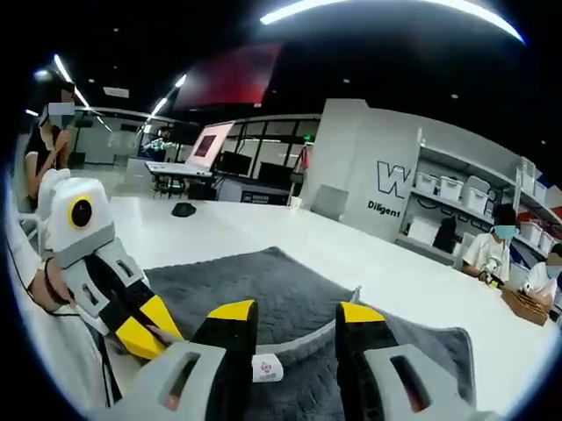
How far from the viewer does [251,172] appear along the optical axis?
474.8 centimetres

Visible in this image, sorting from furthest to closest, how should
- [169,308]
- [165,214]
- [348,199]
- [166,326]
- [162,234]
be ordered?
1. [348,199]
2. [165,214]
3. [162,234]
4. [169,308]
5. [166,326]

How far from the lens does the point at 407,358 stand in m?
0.044

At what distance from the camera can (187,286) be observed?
0.213 meters

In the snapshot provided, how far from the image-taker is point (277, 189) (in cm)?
291.5

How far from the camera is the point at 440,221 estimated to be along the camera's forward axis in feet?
6.384

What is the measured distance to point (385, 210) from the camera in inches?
97.41

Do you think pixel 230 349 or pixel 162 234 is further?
pixel 162 234

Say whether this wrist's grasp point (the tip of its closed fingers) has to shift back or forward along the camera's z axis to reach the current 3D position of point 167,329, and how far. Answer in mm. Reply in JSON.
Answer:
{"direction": "back", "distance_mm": 40}

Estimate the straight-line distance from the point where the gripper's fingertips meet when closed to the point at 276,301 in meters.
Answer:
0.140

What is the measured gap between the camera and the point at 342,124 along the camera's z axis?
8.532 feet

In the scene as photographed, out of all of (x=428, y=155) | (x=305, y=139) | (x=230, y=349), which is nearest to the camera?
(x=230, y=349)

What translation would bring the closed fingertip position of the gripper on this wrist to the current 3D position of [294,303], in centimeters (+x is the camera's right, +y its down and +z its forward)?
(-0.6, 6.9, 12.7)

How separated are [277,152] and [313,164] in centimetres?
168.3

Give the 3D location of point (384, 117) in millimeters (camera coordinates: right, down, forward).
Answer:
(1492, -1625, 2387)

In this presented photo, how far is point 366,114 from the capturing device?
2.515 metres

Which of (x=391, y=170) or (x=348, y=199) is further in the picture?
(x=348, y=199)

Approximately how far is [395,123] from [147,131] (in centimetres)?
661.2

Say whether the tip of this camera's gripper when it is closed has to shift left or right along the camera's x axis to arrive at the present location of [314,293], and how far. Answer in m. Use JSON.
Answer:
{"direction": "right", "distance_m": 0.028}

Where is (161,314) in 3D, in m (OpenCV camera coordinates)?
(-0.092, 0.068, 0.094)

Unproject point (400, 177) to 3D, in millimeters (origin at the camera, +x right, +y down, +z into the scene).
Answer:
(1600, -603, 2325)

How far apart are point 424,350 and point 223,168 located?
326.0 cm

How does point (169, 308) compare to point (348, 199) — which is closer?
point (169, 308)

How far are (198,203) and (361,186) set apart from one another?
249.5 centimetres

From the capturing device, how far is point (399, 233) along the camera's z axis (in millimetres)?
1886

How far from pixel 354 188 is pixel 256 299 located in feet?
9.065

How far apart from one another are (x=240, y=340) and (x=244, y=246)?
0.378 m
